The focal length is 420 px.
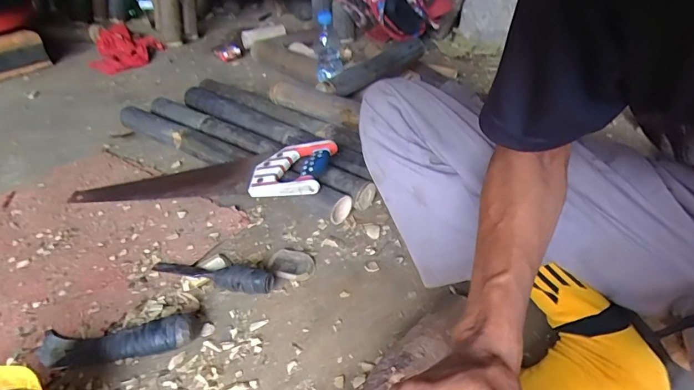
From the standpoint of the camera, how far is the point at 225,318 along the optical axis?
1.911 ft

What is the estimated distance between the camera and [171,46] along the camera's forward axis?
1558mm

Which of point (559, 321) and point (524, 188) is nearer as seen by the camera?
point (524, 188)

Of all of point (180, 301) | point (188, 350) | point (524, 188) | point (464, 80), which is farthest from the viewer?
point (464, 80)

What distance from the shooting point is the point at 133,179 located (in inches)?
33.16

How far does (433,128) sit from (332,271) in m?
0.28

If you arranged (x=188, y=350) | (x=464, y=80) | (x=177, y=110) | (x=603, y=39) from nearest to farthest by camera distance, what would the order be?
(x=603, y=39) → (x=188, y=350) → (x=177, y=110) → (x=464, y=80)

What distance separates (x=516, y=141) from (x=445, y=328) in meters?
0.27

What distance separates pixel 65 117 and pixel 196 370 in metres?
0.94

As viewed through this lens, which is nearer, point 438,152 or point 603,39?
point 603,39

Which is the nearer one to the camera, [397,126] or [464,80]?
[397,126]

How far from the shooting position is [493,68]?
1.15 meters

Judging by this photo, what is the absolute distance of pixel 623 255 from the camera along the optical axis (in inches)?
16.59

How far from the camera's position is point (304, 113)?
0.91 m

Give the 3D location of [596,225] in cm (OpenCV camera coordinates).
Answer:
(25.9, 3.1, 43.6)

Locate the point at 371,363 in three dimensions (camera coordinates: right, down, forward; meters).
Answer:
(0.031, 0.211, 0.526)

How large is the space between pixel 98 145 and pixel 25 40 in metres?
0.81

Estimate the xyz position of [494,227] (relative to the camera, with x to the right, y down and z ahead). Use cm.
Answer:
(12.3, 2.7, 35.0)

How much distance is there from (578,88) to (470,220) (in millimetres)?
234

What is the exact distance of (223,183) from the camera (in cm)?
75.2

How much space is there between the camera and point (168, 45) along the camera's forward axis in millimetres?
1572

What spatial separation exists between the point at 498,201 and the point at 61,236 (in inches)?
28.19

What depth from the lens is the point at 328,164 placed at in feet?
2.50
